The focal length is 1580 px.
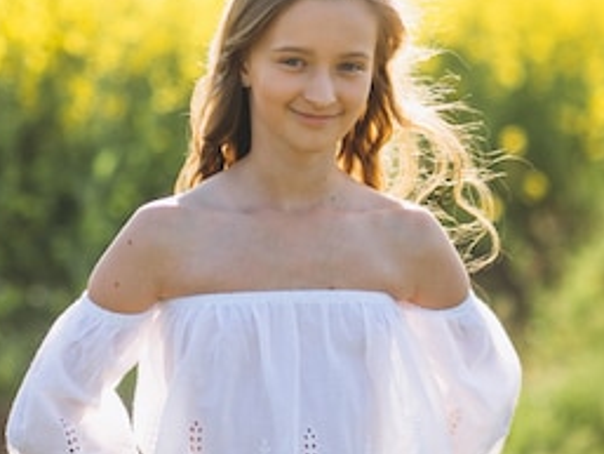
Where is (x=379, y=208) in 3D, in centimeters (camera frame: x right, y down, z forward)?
(14, -3, 282)

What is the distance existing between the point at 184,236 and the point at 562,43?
8357mm

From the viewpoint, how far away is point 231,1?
2.77 meters

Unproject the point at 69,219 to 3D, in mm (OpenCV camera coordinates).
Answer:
(-977, -29, 6600)

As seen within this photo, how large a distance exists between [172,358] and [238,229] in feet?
0.81

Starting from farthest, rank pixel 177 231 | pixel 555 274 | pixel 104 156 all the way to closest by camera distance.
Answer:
pixel 555 274, pixel 104 156, pixel 177 231

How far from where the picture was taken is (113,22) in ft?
23.4

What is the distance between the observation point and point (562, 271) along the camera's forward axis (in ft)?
28.1

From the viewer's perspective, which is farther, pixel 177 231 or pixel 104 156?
pixel 104 156

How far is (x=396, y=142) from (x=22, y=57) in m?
3.58

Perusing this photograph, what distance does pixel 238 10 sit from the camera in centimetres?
274

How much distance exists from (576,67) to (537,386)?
4237 mm

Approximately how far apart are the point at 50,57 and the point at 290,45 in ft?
13.4

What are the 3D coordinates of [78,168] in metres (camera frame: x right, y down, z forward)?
(-0.93, -0.24, 6.52)

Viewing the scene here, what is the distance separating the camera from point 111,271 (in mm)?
2619

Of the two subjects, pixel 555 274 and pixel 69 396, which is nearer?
pixel 69 396

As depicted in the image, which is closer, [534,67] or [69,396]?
[69,396]

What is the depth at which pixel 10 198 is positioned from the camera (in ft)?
19.8

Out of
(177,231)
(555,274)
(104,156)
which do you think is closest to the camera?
(177,231)

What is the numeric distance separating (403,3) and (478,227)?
0.73 meters

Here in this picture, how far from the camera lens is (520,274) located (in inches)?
330

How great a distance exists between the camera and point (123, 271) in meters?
2.62

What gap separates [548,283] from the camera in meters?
8.57
